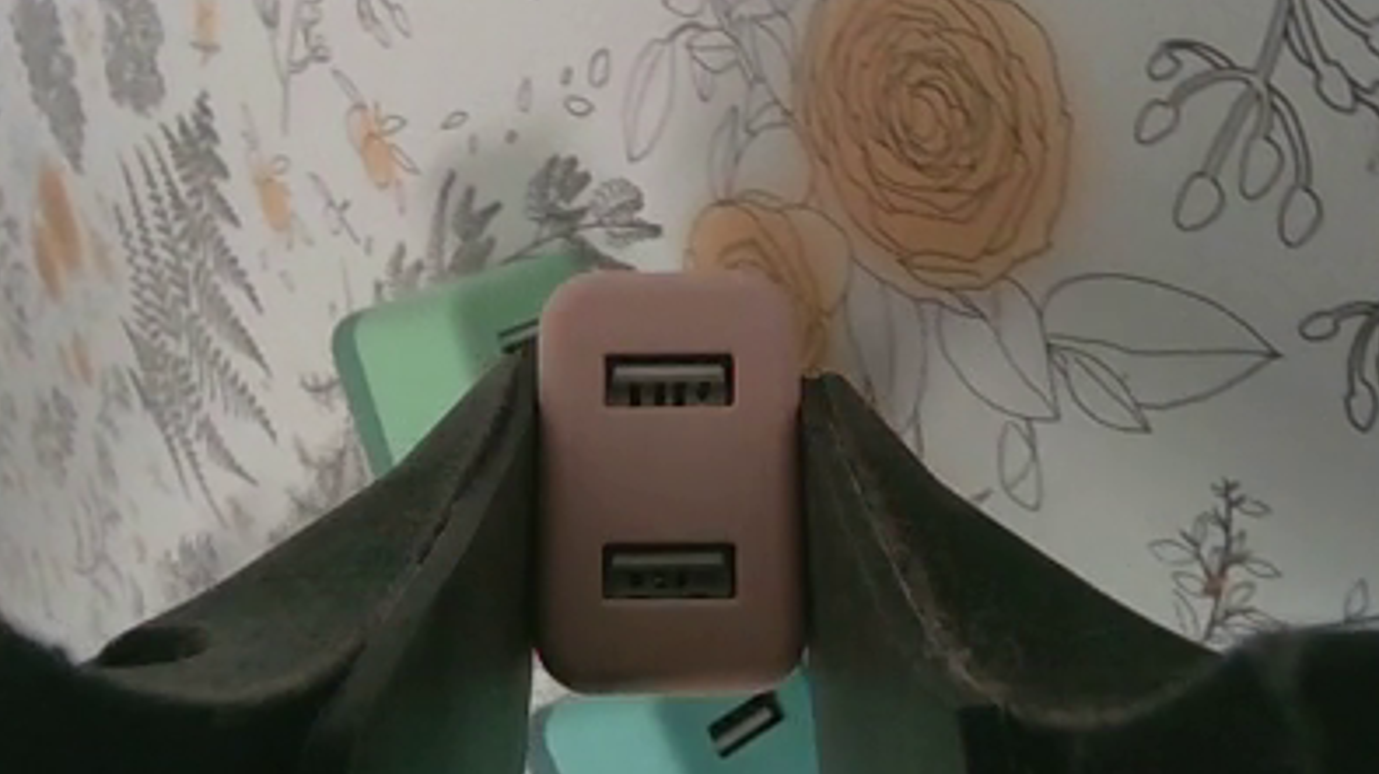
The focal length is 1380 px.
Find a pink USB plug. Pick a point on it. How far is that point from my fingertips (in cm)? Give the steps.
Where the fingertips would meet: pixel (673, 399), depth ≈ 14.9 cm
Pink USB plug: pixel (666, 527), depth ≈ 12.8 cm
Ahead = object depth - fingertip depth = 12.8 - 14.9 = -2.1 cm
Right of the fingertips ≈ 0.0 cm
Down from the fingertips ≈ 0.9 cm
Distance = √(ahead² + right² + down²) = √((-2.1)² + 0.0² + 0.9²) = 2.3 cm
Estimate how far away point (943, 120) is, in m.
0.149
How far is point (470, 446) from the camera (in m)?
0.115
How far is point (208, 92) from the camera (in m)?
0.320
